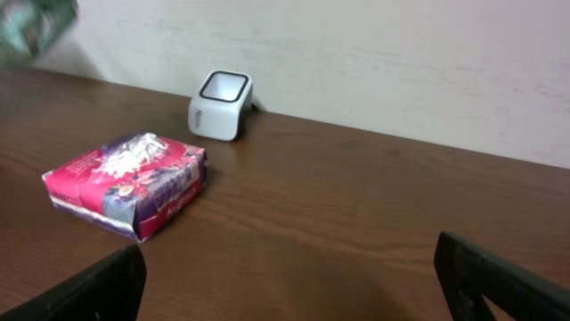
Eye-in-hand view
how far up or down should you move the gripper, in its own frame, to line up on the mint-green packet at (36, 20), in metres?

0.076 up

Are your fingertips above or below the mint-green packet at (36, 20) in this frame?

below

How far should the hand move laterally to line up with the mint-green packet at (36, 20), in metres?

0.192 left

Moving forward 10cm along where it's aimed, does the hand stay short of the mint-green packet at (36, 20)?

yes

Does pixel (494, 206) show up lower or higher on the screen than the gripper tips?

higher

